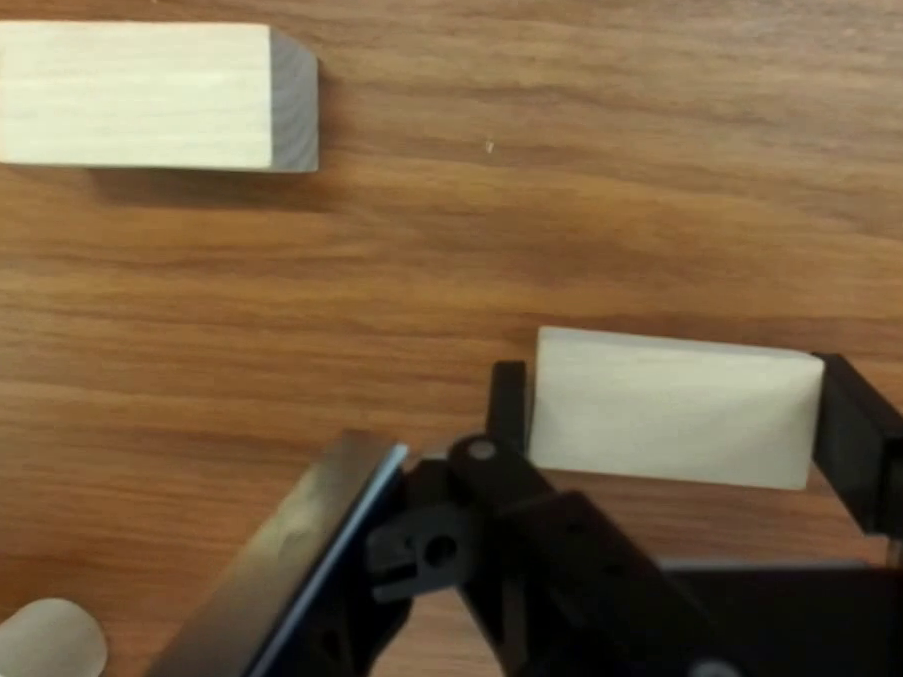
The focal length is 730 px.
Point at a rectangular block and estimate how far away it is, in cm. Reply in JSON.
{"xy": [116, 93], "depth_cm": 15.5}
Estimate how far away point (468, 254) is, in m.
0.19
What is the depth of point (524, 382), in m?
0.15
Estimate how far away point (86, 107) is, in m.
0.16
